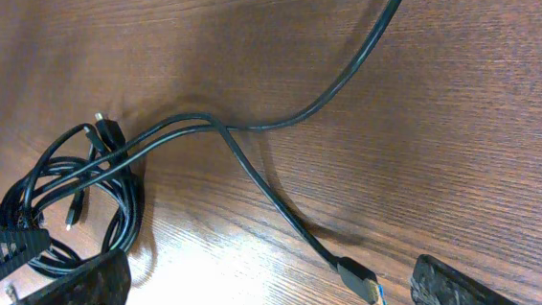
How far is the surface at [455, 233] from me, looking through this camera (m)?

0.146

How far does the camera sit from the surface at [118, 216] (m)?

0.297

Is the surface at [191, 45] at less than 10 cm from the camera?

Nope

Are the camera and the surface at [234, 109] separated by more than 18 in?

Nope

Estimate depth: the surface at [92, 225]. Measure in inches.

13.4

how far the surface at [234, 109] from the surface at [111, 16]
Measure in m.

0.223

